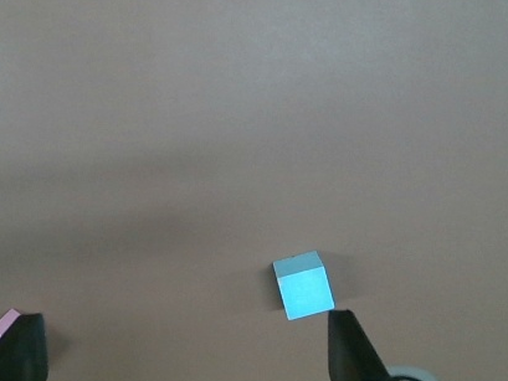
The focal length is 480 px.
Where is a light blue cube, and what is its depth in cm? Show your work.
Pixel: (301, 274)
Opposite edges: (296, 255), (311, 314)
Span in pixels = √((311 - 296)² + (314 - 255)²) = 61 px
True span ≈ 7.7 cm
Depth = focal length · true span / span in pixels = 480 · 7.7 / 61 = 60.6 cm
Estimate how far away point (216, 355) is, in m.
0.682
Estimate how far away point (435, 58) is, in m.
0.620
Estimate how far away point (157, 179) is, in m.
0.651
